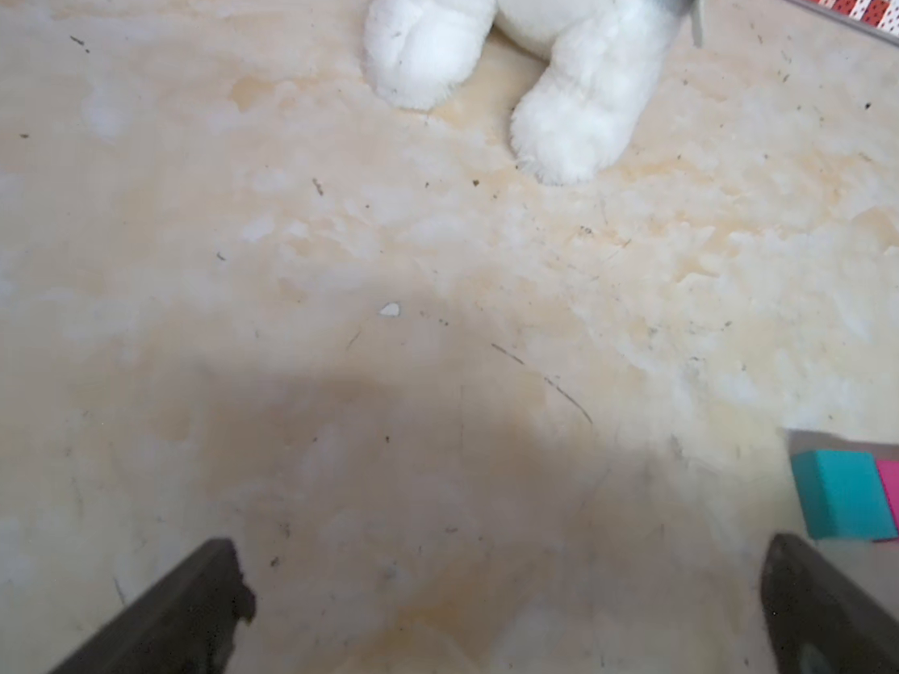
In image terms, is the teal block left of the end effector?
Nope.
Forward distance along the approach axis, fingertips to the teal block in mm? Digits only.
86
